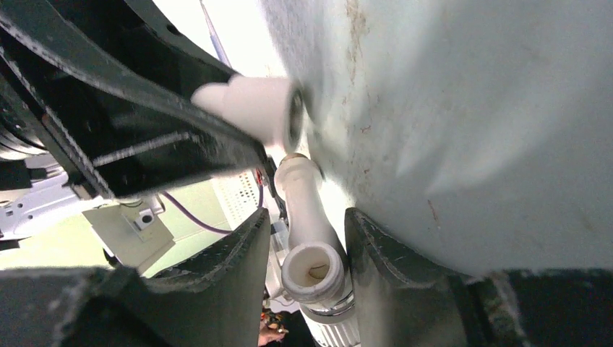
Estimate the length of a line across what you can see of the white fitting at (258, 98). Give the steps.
Physical span ≈ 2.7 cm
Endpoints: (239, 128), (272, 78)
Span in the image = sqrt((272 - 239)^2 + (128 - 78)^2) = 60 px
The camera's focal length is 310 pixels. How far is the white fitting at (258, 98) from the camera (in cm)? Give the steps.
Distance from the camera = focal length * physical span / span in the image = 310 * 2.7 / 60 = 13.9 cm
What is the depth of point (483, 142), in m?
0.058
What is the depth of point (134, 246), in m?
0.796
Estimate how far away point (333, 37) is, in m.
0.102
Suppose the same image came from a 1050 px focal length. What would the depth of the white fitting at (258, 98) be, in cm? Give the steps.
Distance from the camera = focal length * physical span / span in the image = 1050 * 2.7 / 60 = 47.2 cm
